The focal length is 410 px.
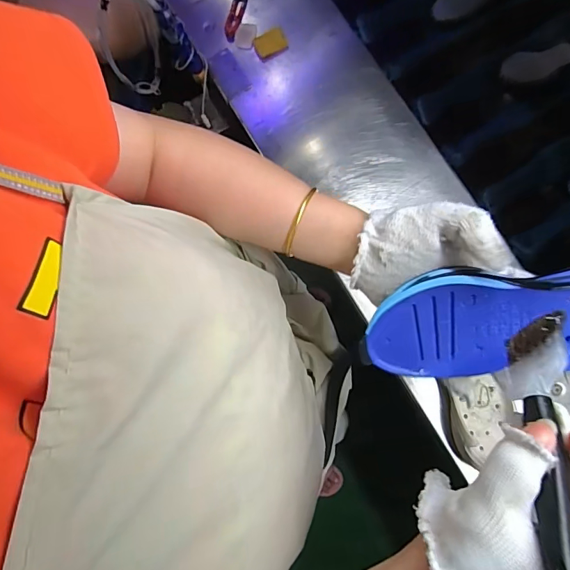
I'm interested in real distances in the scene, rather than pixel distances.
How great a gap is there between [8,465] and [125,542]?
0.054 meters

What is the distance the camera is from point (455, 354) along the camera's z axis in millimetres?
303

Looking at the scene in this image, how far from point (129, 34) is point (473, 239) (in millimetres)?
772

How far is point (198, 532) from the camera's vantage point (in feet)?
0.640

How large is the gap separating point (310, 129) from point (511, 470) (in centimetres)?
58.7

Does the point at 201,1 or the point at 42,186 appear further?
the point at 201,1

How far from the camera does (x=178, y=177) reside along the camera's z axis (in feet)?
1.038

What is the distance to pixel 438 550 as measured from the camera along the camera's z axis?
201 millimetres

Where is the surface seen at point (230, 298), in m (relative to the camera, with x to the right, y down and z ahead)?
(-0.030, 0.008, 0.244)

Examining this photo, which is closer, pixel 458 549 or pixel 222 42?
pixel 458 549

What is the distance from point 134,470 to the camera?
0.178 meters

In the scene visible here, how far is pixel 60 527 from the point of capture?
15.7 cm

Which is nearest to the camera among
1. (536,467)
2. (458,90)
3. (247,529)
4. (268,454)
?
(536,467)

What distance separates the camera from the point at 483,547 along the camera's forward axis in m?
0.186

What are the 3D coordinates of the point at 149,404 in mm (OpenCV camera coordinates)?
(-58, 52, 187)

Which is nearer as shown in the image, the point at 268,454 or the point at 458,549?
the point at 458,549

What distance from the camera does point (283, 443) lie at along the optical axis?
10.20 inches

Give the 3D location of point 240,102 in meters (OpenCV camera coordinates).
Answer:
(-0.069, -0.299, 0.685)

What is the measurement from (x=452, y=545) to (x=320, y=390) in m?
0.233

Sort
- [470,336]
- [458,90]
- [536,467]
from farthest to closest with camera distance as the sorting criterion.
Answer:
1. [458,90]
2. [470,336]
3. [536,467]

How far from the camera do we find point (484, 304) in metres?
0.280

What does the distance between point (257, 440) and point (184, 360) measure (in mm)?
69

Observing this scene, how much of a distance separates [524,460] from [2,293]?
0.758ft
